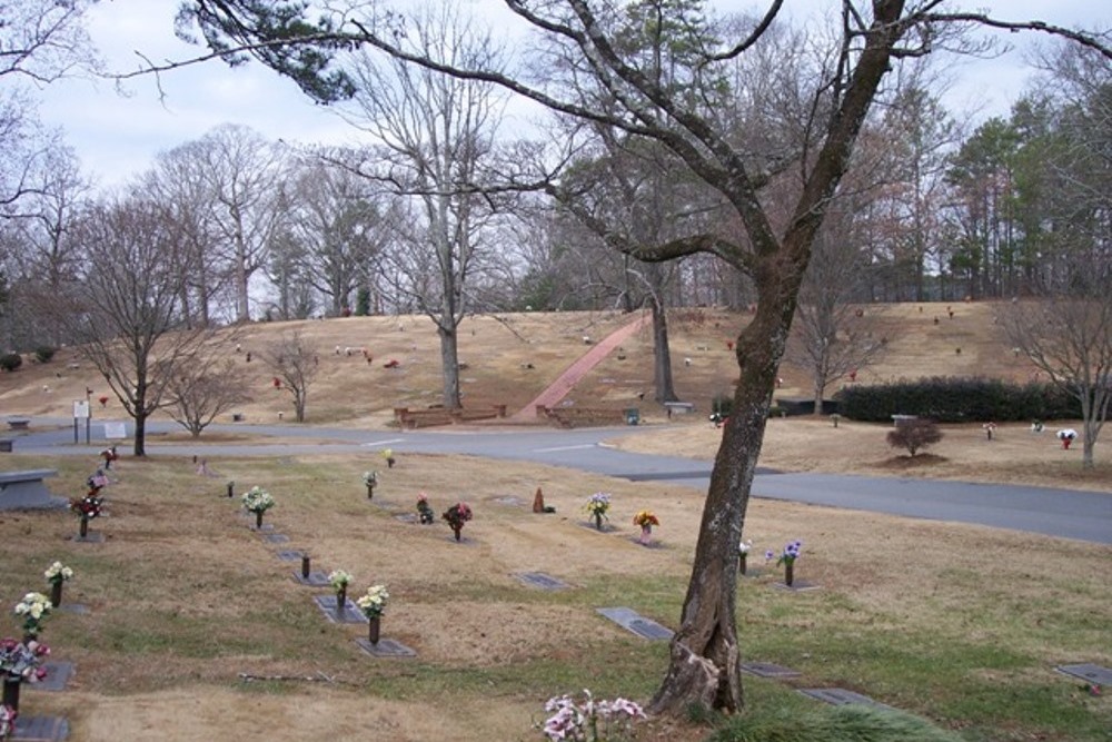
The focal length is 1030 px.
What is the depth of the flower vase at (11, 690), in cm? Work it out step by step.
Opposite edges: (11, 674), (8, 707)
Real size: about 16.4 cm
Size in the image = sqrt((11 - 8)^2 + (707 - 674)^2) = 33 px
Depth = focal length * real size / size in the image = 1030 * 16.4 / 33 = 511.9 cm
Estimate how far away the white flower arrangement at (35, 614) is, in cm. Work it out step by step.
Opposite edges: (32, 591), (32, 636)
Real size: about 27.8 cm
Size in the image = 636 - 591 = 45 px
Depth = focal length * real size / size in the image = 1030 * 27.8 / 45 = 636.3 cm
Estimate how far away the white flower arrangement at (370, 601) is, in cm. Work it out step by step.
Opposite edges: (372, 585), (372, 616)
Real size: about 25.0 cm
Size in the image = 616 - 585 = 31 px
Depth = focal length * real size / size in the image = 1030 * 25.0 / 31 = 830.6 cm
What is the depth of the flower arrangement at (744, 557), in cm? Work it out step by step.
Opposite edges: (745, 541), (745, 575)
Real size: about 40.1 cm
Size in the image = 575 - 541 = 34 px
Depth = focal length * real size / size in the image = 1030 * 40.1 / 34 = 1214.8 cm
